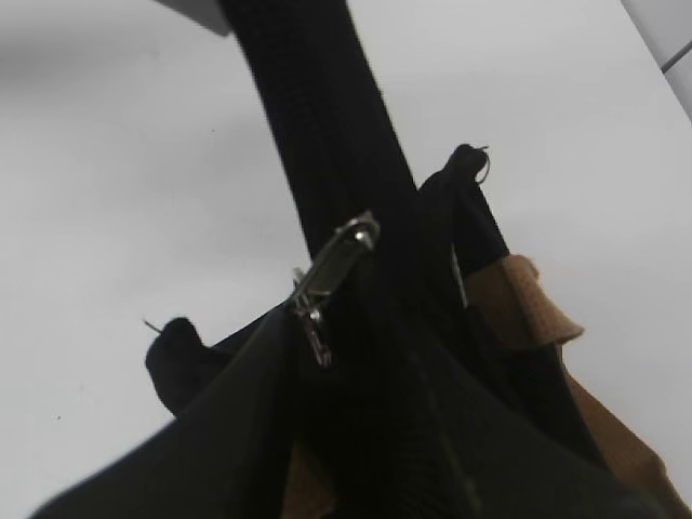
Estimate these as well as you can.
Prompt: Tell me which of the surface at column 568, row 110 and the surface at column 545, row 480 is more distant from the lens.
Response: surface at column 568, row 110

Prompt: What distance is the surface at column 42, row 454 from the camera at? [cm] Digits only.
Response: 28.6

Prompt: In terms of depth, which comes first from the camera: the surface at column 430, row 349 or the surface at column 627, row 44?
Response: surface at column 430, row 349

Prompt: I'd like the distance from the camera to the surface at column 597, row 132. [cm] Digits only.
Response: 39.2

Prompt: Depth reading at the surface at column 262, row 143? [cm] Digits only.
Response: 36.3

